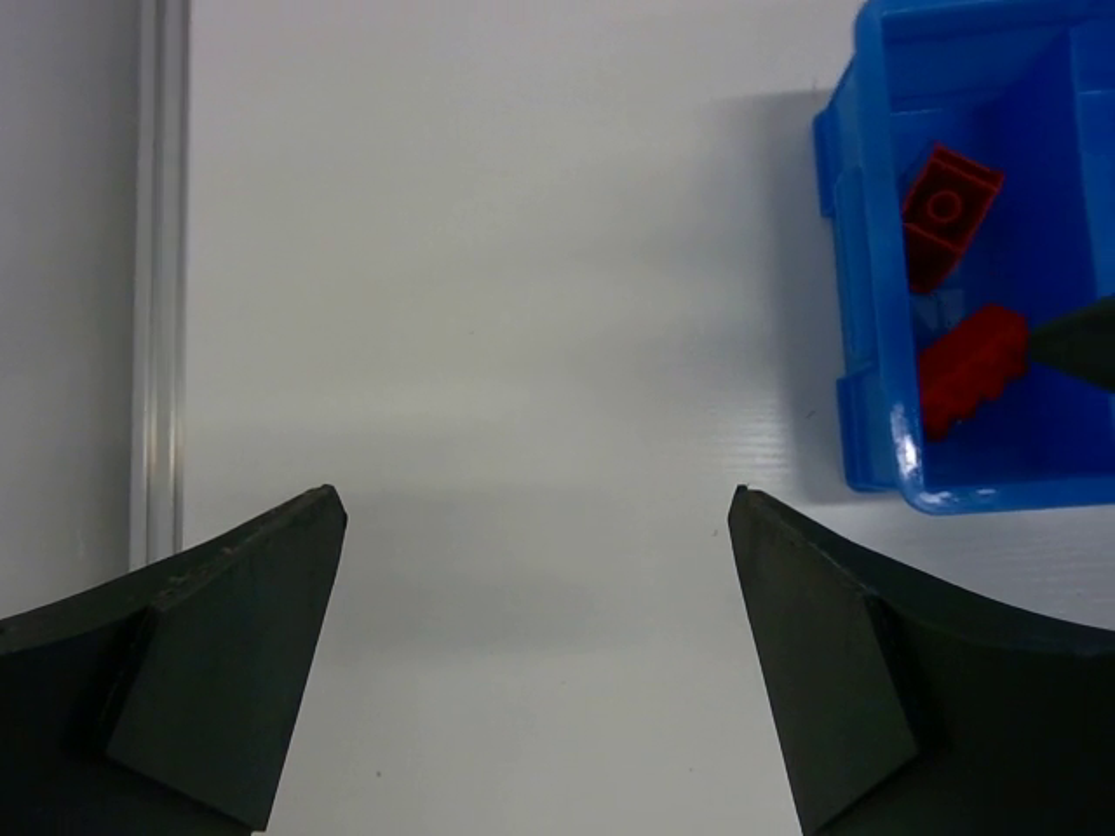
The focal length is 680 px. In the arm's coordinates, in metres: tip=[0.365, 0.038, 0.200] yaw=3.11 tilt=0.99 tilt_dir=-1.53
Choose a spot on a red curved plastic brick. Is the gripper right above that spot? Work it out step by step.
Red curved plastic brick: pixel (966, 370)
Where the gripper would land: (592, 501)
Error right in the picture ≈ 0.160 m
Error up in the picture ≈ 0.053 m
Picture right, in the arm's axes = (cos(yaw), sin(yaw)) = (cos(3.11), sin(3.11)) = (-1.000, 0.032)
Picture up, in the arm's axes = (-sin(yaw), cos(yaw)) = (-0.032, -1.000)
Move = error right × picture right + error up × picture up = 0.160 × (-1.000, 0.032) + 0.053 × (-0.032, -1.000) = (-0.162, -0.048) m
New position = tip + move = (0.365, 0.038) + (-0.162, -0.048) = (0.203, -0.010) m
Distance to move = √((-0.162)² + (-0.048)²) = 0.169 m
Lined up (within 0.02 m)? 0.169 ≥ 0.02, so no
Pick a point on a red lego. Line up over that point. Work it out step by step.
Red lego: pixel (950, 199)
Where the gripper would land: (592, 501)
Error right in the picture ≈ 0.157 m
Error up in the picture ≈ 0.126 m
Picture right, in the arm's axes = (cos(yaw), sin(yaw)) = (cos(3.11), sin(3.11)) = (-1.000, 0.032)
Picture up, in the arm's axes = (-sin(yaw), cos(yaw)) = (-0.032, -1.000)
Move = error right × picture right + error up × picture up = 0.157 × (-1.000, 0.032) + 0.126 × (-0.032, -1.000) = (-0.161, -0.121) m
New position = tip + move = (0.365, 0.038) + (-0.161, -0.121) = (0.204, -0.083) m
Distance to move = √((-0.161)² + (-0.121)²) = 0.201 m
Lined up already (within 0.02 m)? 0.201 ≥ 0.02, so no
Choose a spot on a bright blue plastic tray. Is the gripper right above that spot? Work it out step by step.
Bright blue plastic tray: pixel (1004, 82)
Where the gripper would land: (592, 501)
Error right in the picture ≈ 0.190 m
Error up in the picture ≈ 0.186 m
Picture right, in the arm's axes = (cos(yaw), sin(yaw)) = (cos(3.11), sin(3.11)) = (-1.000, 0.032)
Picture up, in the arm's axes = (-sin(yaw), cos(yaw)) = (-0.032, -1.000)
Move = error right × picture right + error up × picture up = 0.190 × (-1.000, 0.032) + 0.186 × (-0.032, -1.000) = (-0.196, -0.180) m
New position = tip + move = (0.365, 0.038) + (-0.196, -0.180) = (0.169, -0.142) m
Distance to move = √((-0.196)² + (-0.180)²) = 0.266 m
Lined up (within 0.02 m)? 0.266 ≥ 0.02, so no
